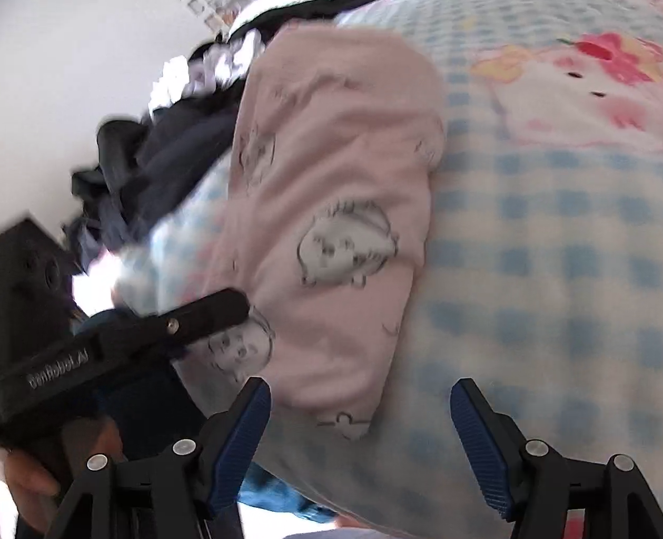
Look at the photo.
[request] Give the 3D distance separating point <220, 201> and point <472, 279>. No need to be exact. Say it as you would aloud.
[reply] eight inches
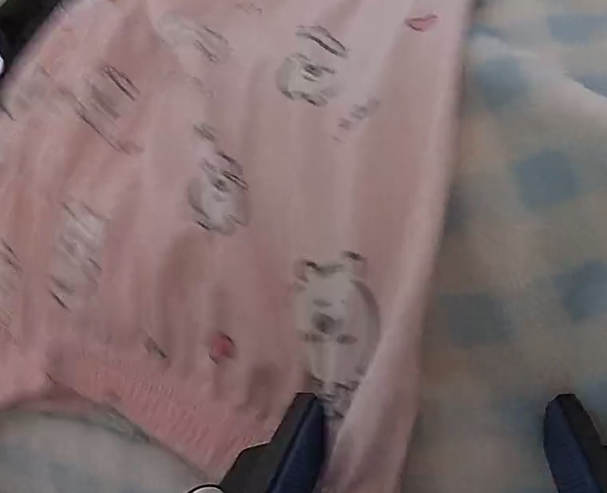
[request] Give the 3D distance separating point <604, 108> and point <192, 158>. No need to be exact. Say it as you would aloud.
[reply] five inches
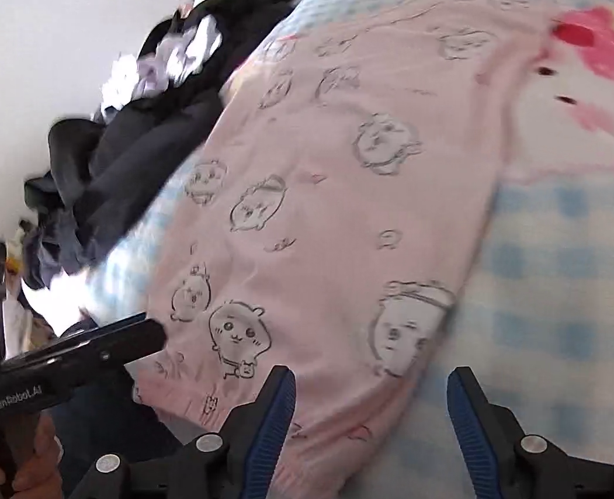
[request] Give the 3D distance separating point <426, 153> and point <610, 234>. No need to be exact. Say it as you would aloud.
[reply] four inches
